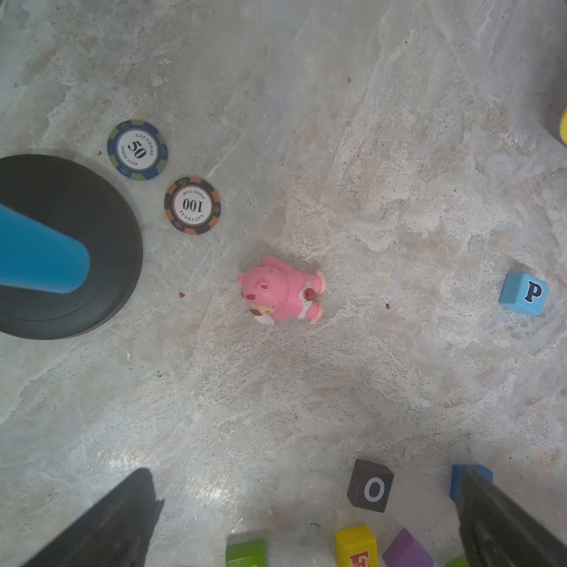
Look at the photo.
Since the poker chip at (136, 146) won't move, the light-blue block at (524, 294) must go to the left in the image to meet it.
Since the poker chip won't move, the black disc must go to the right in the image to meet it.
